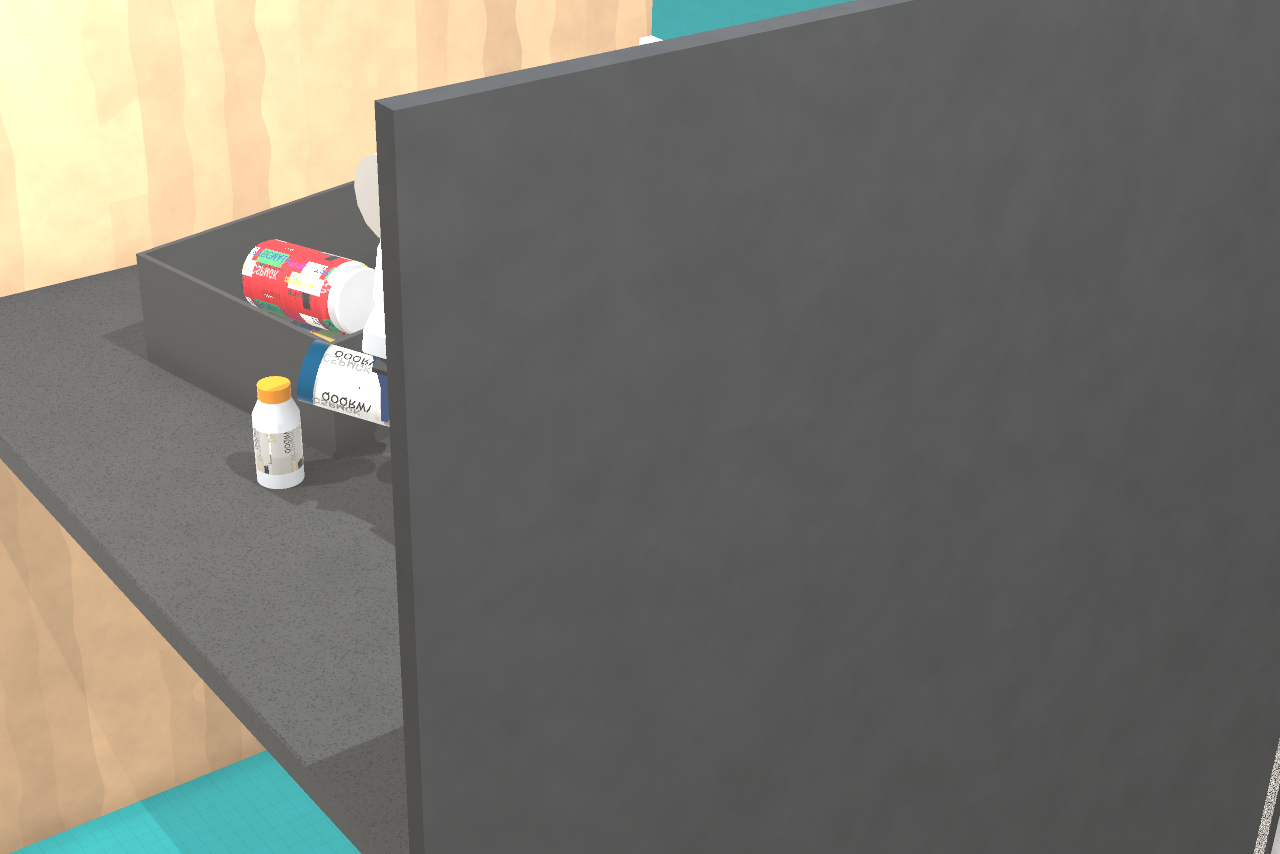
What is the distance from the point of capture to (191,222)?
2223 mm

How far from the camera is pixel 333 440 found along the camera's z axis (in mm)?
1807

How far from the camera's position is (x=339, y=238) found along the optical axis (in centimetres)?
212.5

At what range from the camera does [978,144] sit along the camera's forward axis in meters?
1.31

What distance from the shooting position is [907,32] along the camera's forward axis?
1224 millimetres

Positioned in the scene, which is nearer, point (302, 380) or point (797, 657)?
point (797, 657)

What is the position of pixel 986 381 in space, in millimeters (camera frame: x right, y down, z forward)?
(256, -34, 1421)

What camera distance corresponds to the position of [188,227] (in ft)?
7.29

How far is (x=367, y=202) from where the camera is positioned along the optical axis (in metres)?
1.54

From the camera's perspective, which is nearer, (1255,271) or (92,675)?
(1255,271)

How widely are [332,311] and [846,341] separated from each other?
2.196 ft

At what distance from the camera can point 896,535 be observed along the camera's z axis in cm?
142.9

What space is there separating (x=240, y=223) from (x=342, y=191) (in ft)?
0.45

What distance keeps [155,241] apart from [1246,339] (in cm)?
122.5

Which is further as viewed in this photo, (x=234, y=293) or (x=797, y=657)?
(x=234, y=293)

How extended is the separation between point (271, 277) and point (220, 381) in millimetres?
123

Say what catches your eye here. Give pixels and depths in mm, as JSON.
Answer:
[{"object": "bottle", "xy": [277, 435], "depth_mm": 1739}]

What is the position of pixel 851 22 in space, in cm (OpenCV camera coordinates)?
(13.1, -25.1, 119.0)
